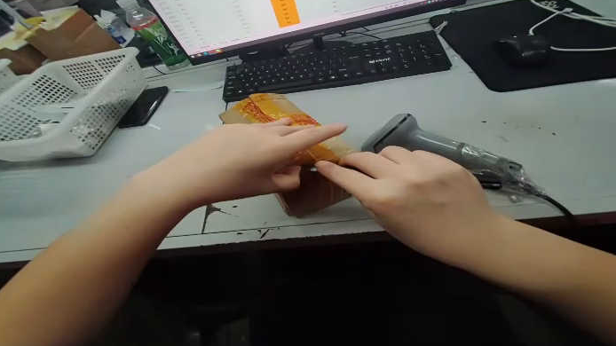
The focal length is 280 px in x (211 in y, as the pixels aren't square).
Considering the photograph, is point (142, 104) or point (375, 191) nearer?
point (375, 191)

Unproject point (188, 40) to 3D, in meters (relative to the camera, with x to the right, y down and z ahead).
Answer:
(-0.233, -0.339, 0.493)

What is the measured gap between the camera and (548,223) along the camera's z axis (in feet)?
1.12

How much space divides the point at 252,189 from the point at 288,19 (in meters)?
0.47

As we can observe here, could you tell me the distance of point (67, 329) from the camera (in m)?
0.20

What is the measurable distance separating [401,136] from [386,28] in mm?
487

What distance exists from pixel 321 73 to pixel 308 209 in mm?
369

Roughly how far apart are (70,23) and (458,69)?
40.21 inches

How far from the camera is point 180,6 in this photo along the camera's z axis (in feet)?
1.41

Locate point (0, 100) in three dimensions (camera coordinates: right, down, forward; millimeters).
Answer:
(-746, -230, 599)

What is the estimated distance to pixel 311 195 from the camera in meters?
0.34

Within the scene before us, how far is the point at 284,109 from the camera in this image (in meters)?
0.33

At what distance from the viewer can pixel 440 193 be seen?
199mm

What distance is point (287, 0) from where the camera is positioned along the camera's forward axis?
0.45m

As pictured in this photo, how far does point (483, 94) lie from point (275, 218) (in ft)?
1.33

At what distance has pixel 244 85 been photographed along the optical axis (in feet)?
1.86

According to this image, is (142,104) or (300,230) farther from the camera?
(142,104)

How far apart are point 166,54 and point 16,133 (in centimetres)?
45.2

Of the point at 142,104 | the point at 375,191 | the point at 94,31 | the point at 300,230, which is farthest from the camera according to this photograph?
the point at 94,31

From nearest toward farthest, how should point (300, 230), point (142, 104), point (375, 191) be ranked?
point (375, 191) < point (300, 230) < point (142, 104)

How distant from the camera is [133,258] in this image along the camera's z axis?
20.7 centimetres

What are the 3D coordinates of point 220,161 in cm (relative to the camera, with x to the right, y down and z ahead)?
(-6.4, -1.1, 20.0)
